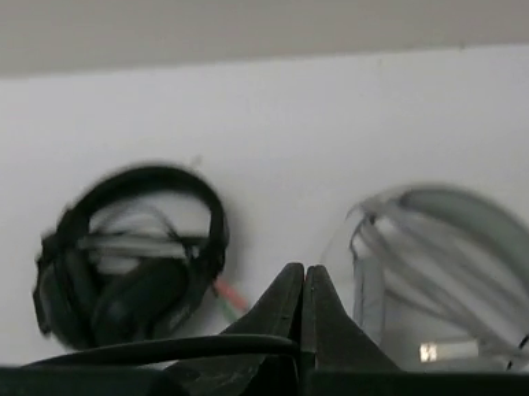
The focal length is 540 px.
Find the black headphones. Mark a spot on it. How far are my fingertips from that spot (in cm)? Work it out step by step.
Where the fingertips would meet: at (304, 277), depth ≈ 14.9 cm
Black headphones: at (144, 302), depth ≈ 40.8 cm
Ahead = object depth - fingertip depth = 40.8 - 14.9 = 25.9 cm
Right of the fingertips ≈ -13.2 cm
Down from the fingertips ≈ 5.2 cm
Total distance = √(ahead² + right² + down²) = √(25.9² + (-13.2)² + 5.2²) = 29.5 cm
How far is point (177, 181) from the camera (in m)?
0.51
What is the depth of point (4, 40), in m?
0.61
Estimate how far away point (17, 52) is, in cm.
62.5
